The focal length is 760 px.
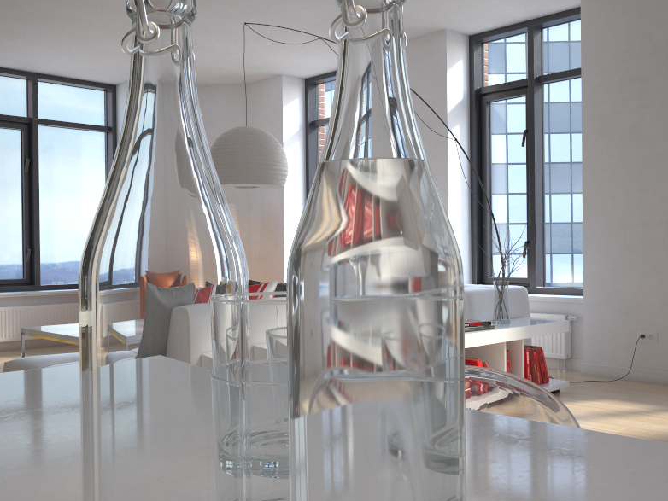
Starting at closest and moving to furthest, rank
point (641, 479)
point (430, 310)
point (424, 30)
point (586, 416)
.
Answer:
point (430, 310)
point (641, 479)
point (586, 416)
point (424, 30)

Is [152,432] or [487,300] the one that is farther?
[487,300]

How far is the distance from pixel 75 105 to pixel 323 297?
9.16m

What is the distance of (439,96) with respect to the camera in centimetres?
696

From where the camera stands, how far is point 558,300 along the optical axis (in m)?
6.19

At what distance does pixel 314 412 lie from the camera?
10.1 inches

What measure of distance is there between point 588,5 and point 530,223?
6.05ft

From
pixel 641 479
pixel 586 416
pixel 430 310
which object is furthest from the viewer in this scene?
pixel 586 416

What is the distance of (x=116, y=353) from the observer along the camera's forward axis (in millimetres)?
266

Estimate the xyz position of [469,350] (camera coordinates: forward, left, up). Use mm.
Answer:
(4973, -887, -655)

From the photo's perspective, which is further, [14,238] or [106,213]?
[14,238]

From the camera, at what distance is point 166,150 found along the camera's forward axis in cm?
28

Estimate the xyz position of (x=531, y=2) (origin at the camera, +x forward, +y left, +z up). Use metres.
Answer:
(6.22, -1.61, 2.02)

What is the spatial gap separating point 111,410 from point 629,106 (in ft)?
19.7

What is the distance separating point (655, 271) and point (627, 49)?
166 centimetres

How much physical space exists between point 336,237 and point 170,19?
0.11 meters

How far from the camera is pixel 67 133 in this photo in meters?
8.66

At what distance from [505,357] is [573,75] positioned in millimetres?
2871

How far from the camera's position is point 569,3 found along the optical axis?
6254 mm

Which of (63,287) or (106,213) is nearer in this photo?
(106,213)

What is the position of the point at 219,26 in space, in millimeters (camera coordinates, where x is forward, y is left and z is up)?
(6698, 1016, 1985)

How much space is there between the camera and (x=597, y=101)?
5.87 meters

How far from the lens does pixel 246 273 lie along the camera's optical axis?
11.6 inches
